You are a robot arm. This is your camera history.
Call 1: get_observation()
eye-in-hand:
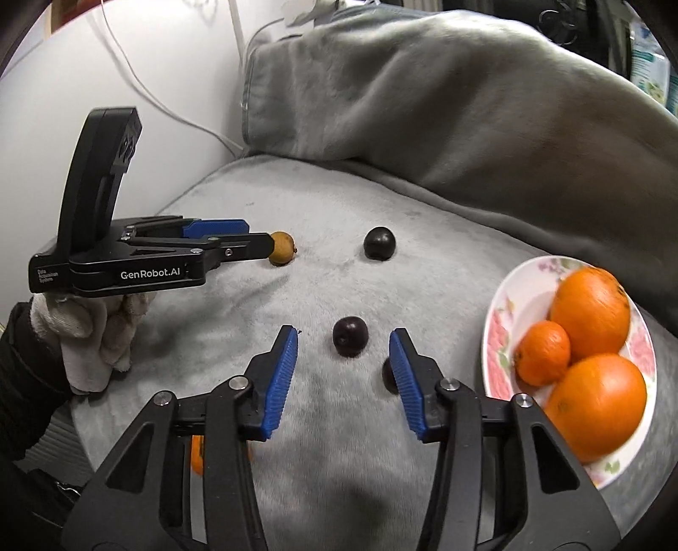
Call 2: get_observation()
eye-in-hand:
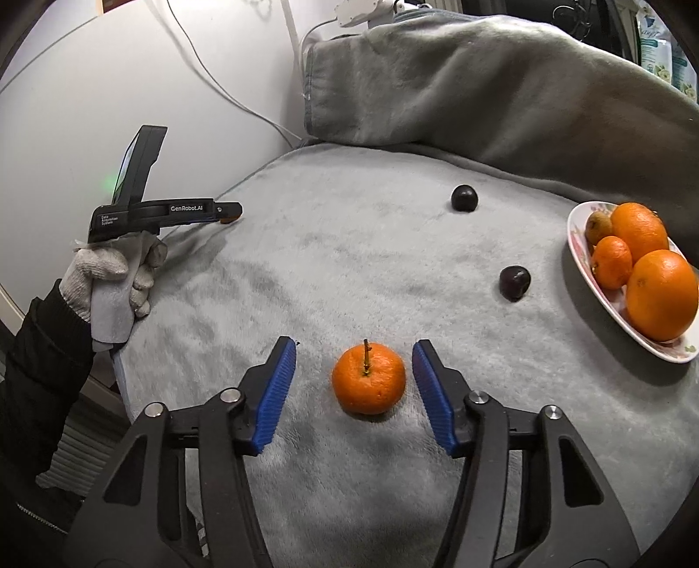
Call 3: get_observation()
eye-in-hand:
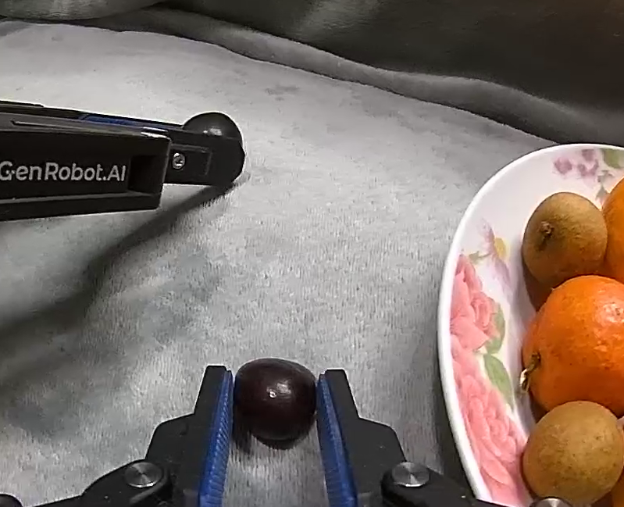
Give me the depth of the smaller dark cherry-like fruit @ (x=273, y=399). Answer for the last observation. 0.119m.
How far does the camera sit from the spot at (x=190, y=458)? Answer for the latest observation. Around 0.083m.
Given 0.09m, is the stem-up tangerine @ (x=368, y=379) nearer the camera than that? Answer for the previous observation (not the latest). no
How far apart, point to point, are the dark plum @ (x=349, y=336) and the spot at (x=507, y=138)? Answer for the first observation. It's about 0.209m.
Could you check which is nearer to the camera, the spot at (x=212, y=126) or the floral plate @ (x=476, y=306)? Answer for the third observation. Pretty sure it's the floral plate @ (x=476, y=306).
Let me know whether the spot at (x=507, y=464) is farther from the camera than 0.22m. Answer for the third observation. no
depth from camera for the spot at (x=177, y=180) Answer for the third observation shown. 0.153m from the camera.
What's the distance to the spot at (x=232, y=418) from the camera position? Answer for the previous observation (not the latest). 0.065m, roughly.
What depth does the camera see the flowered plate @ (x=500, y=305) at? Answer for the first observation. The flowered plate @ (x=500, y=305) sits about 0.144m away.
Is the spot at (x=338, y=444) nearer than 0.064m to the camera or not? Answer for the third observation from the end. no
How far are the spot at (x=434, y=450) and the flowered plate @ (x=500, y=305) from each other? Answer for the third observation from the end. Approximately 0.098m.
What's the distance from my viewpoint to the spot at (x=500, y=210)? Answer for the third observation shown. It's about 0.144m away.
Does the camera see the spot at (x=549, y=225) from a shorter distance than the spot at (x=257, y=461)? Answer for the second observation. no
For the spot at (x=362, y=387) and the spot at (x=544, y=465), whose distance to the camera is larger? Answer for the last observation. The spot at (x=362, y=387) lies farther out.
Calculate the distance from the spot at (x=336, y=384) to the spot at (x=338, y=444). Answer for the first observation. Just about 0.040m.
